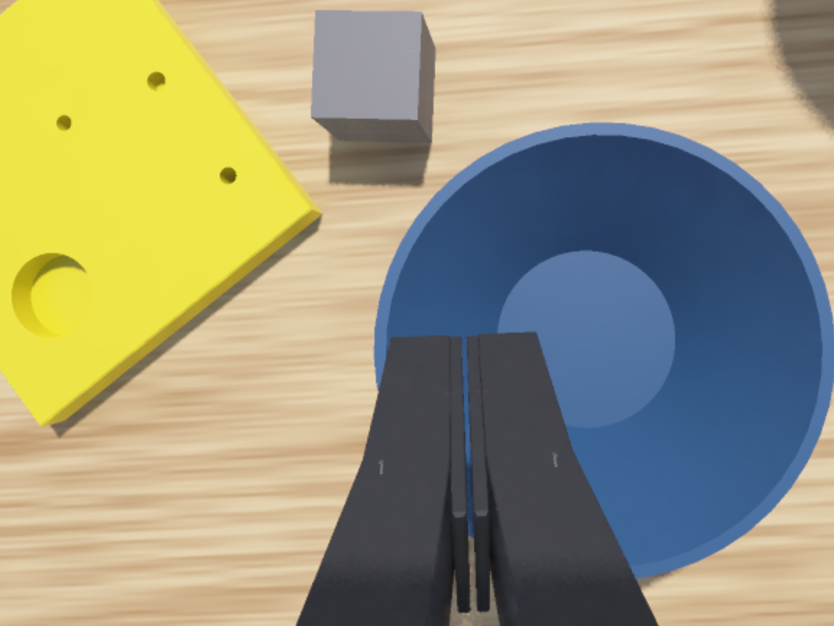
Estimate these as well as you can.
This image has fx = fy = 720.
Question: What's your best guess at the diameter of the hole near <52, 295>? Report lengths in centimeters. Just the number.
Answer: 2.4

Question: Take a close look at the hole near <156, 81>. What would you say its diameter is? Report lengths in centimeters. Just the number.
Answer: 0.5

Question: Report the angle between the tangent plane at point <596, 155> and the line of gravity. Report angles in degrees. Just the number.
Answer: 28

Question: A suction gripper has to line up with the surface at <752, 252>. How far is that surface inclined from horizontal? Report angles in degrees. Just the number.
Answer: 61

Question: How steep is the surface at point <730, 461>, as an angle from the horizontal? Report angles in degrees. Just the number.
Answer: 60

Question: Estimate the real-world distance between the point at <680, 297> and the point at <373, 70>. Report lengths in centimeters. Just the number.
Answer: 9.7

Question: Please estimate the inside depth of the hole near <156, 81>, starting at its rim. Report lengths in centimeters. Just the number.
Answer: 0.5

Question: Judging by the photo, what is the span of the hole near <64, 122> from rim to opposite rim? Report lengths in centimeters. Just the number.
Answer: 0.5

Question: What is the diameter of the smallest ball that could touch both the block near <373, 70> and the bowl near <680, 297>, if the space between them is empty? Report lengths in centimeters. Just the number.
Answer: 2.6

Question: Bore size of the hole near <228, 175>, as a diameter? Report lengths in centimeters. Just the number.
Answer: 0.5

